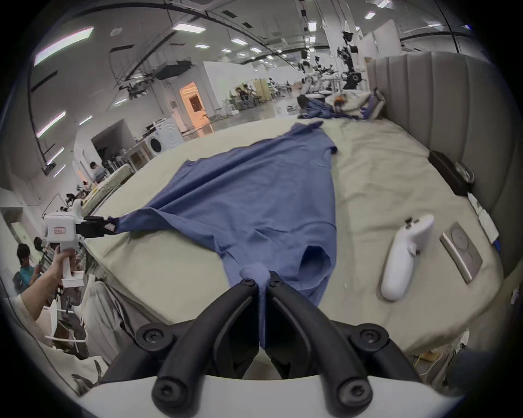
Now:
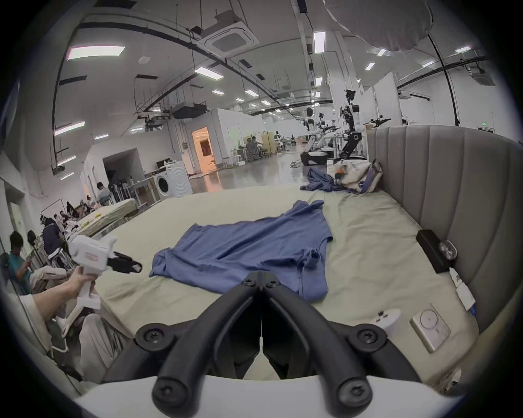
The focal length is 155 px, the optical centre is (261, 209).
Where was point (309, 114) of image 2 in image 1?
[303, 57]
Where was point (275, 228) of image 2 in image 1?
[273, 146]
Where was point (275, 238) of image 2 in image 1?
[272, 155]
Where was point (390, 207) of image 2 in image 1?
[396, 131]
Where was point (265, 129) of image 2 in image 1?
[257, 76]
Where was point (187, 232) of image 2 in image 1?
[179, 170]
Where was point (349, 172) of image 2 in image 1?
[349, 100]
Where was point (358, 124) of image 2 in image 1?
[358, 65]
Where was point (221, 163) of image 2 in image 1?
[213, 116]
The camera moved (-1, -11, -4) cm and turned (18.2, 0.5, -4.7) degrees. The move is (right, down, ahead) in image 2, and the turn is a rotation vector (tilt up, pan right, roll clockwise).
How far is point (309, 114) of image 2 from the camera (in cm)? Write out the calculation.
Match in image 1: (303, 57)
Lens distortion: too large to triangulate
Estimated depth ≈ 347.6 cm
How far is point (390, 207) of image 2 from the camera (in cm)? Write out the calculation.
Match in image 1: (396, 131)
Lens distortion: too large to triangulate
Estimated depth ≈ 50.9 cm
